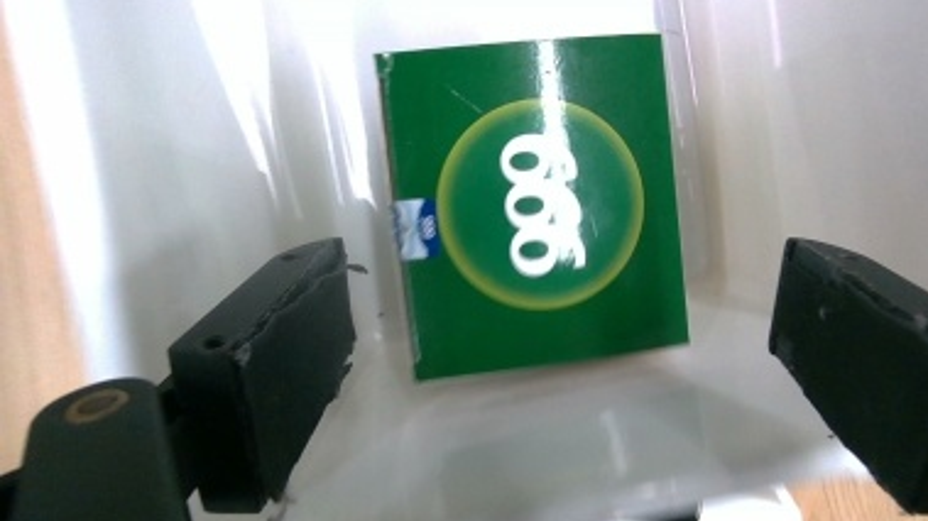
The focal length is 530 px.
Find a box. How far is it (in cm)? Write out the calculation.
Pixel: (527, 125)
Edges: (518, 43), (555, 363)
Size in pixels = √((555 - 518)² + (363 - 43)²) = 322 px
True size ≈ 8.6 cm
Distance from the camera = focal length · true size / size in pixels = 530 · 8.6 / 322 = 14.2 cm
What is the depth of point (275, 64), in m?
0.21
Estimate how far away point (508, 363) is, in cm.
14.3
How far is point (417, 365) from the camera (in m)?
0.14
